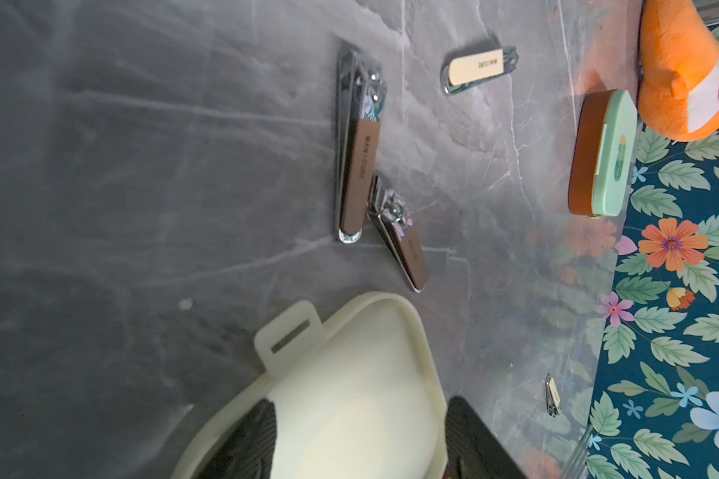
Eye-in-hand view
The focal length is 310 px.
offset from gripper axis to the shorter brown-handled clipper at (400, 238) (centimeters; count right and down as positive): (1, -3)
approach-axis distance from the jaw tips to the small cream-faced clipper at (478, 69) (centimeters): 11
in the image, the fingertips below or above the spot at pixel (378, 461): above
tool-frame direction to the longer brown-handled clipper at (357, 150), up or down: up
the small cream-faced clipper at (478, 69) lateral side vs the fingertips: right
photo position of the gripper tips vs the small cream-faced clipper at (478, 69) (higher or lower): lower
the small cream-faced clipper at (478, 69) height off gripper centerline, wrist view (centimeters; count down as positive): -9
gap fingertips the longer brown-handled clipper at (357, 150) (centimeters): 8
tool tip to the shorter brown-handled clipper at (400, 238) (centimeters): 6
